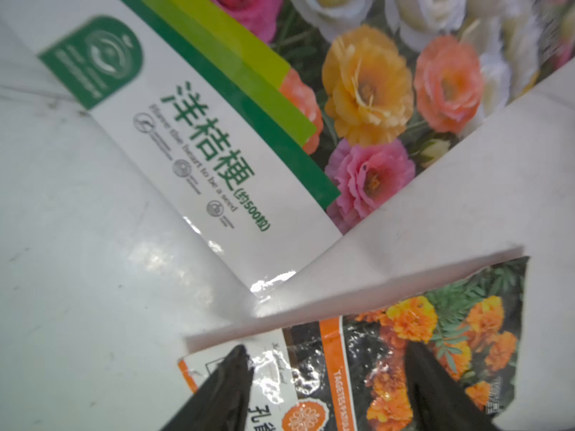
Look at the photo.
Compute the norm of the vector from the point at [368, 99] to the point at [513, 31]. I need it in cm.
approximately 6.4 cm
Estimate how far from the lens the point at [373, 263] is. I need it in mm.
approximately 106 mm
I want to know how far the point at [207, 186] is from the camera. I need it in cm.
approximately 9.1 cm
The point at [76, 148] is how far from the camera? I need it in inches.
approximately 3.3 in
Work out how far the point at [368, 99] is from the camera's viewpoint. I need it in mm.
approximately 87 mm
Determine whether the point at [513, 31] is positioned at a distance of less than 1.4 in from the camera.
no
